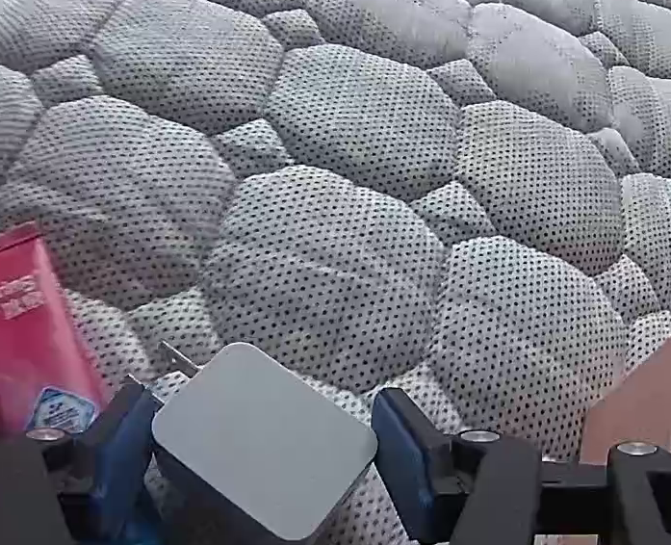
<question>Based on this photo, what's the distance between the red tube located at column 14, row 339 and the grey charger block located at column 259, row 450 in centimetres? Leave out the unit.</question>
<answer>8.6</answer>
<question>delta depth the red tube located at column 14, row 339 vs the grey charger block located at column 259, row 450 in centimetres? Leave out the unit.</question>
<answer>4.9</answer>
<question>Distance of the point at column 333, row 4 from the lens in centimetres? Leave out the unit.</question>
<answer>29.3</answer>
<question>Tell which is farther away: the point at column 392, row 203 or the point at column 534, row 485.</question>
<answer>point at column 392, row 203</answer>
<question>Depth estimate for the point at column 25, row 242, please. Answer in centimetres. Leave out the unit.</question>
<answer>19.6</answer>
